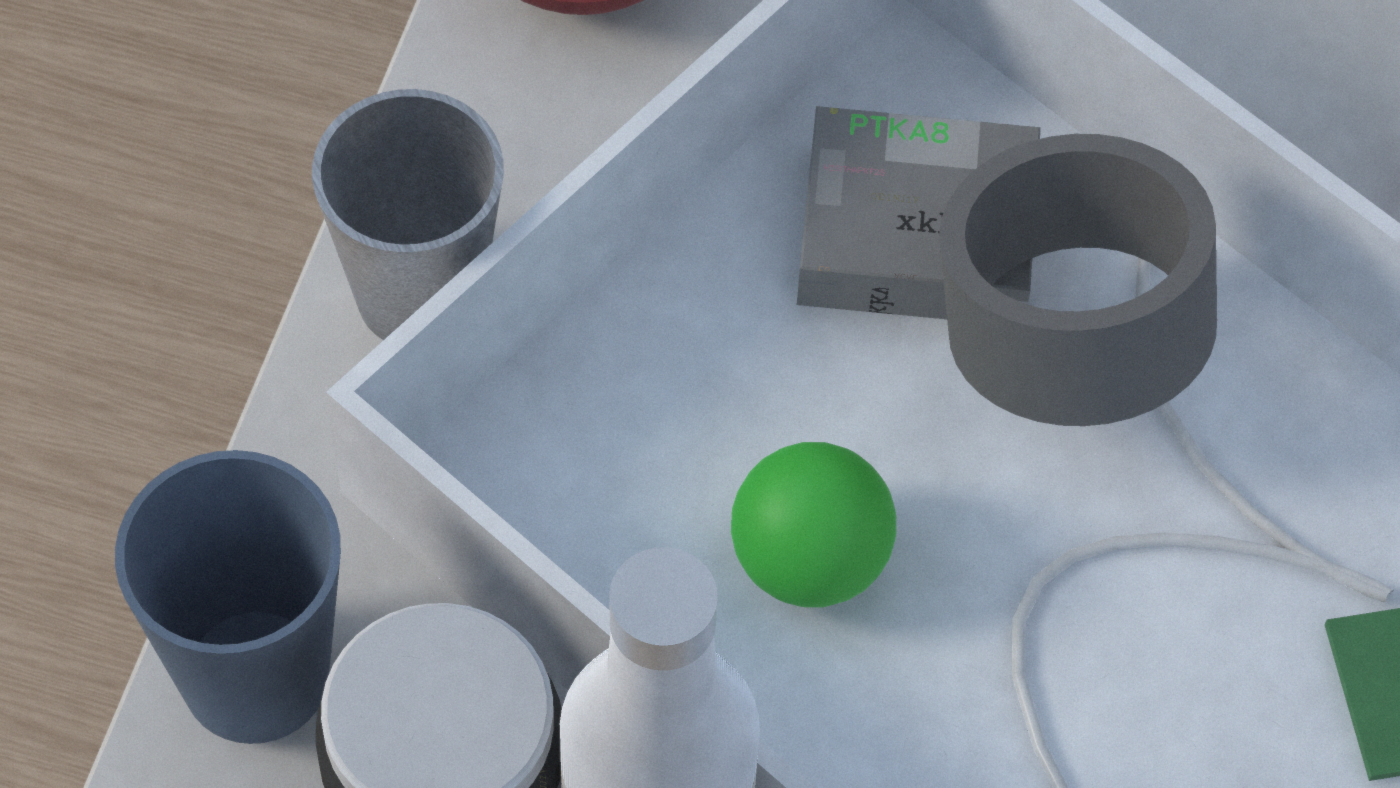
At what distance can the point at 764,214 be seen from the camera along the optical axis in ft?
4.317

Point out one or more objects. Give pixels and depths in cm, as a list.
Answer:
- cup (407, 196): 128.4 cm

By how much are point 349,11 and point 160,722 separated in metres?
0.967

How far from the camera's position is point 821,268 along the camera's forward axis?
1.274 meters

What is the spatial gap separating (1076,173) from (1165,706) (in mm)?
187

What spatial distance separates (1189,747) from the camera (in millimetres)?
1219

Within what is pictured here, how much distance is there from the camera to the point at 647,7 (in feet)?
4.468

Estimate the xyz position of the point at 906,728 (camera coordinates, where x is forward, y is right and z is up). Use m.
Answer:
(1.220, 0.070, -0.114)

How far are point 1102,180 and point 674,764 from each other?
0.312m

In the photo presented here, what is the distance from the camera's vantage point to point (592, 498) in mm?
1259

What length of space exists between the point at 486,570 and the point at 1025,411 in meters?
0.191

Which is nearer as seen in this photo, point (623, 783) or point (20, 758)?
point (623, 783)

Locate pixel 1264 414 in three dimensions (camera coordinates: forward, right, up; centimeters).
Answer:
(128.1, 20.2, -0.7)

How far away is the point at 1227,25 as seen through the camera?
4.473 ft

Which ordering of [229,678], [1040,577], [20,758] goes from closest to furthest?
[229,678], [1040,577], [20,758]

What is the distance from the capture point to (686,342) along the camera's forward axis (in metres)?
1.290

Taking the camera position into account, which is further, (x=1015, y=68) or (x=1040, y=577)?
(x=1015, y=68)

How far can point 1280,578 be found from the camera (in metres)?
1.250
